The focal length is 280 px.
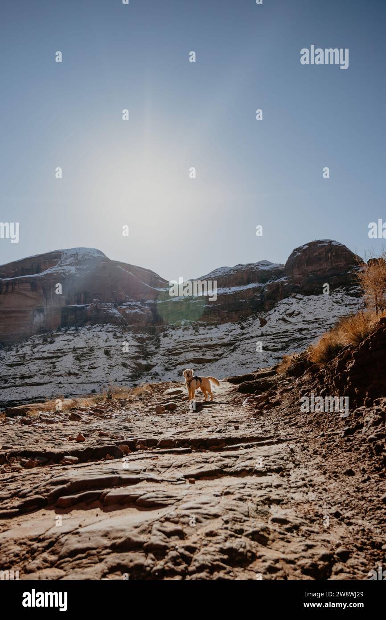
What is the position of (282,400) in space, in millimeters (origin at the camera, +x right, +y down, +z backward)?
(2215, 2237, -6879)

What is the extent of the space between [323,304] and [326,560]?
62.2 m

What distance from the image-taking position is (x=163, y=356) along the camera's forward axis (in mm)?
61219

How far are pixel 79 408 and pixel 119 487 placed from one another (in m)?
6.53

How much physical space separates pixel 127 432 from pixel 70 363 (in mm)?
52355

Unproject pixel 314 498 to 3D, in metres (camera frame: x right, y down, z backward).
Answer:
(1.22, 1.88, -2.78)

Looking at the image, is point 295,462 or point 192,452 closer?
point 295,462

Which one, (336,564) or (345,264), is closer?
(336,564)

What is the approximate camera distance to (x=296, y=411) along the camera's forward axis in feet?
19.2

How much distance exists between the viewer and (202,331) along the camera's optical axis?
7012cm

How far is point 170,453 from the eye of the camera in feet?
14.5

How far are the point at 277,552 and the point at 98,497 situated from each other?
1.80 m

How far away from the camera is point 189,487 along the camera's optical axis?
3.01 m

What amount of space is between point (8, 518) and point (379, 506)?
11.1 feet

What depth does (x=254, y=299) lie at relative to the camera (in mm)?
77188

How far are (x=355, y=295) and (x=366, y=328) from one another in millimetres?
61052

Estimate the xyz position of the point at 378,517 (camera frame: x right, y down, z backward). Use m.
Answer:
(1.58, 1.76, -2.36)

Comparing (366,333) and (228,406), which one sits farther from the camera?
(228,406)

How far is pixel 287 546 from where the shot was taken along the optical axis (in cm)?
201

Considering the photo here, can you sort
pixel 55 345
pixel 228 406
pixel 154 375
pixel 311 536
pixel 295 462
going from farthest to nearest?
pixel 55 345 → pixel 154 375 → pixel 228 406 → pixel 295 462 → pixel 311 536

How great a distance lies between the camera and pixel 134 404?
35.8 feet

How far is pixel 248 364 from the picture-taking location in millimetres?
42688
